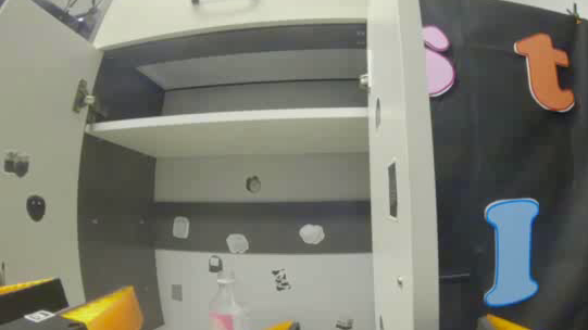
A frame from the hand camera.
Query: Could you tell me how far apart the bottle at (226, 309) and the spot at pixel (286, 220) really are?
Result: A straight line from the bottle at (226, 309) to the spot at pixel (286, 220) would be 27.6 cm long.
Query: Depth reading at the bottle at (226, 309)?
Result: The bottle at (226, 309) sits 55.8 cm from the camera.
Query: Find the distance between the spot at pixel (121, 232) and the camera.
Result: Relative to the camera, the spot at pixel (121, 232) sits at a depth of 63.8 cm.
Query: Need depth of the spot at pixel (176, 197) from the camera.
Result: The camera is separated from the spot at pixel (176, 197) by 77.1 cm.
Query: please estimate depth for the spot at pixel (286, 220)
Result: The distance from the camera to the spot at pixel (286, 220) is 76.4 cm.
